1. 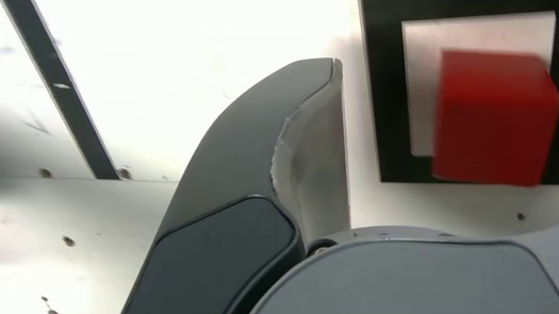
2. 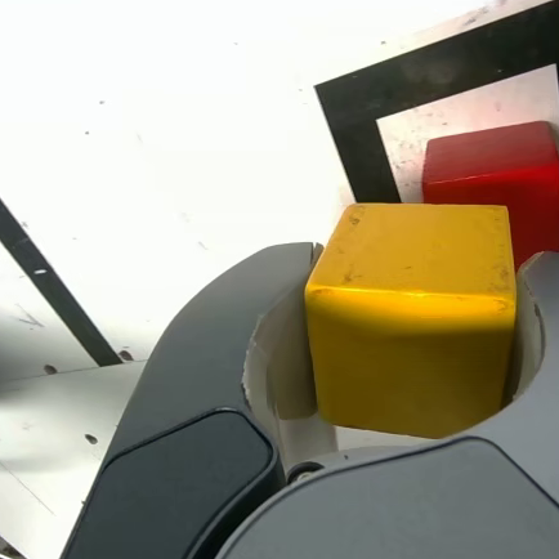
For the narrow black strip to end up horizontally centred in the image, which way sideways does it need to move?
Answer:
right
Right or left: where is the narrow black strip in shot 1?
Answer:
left
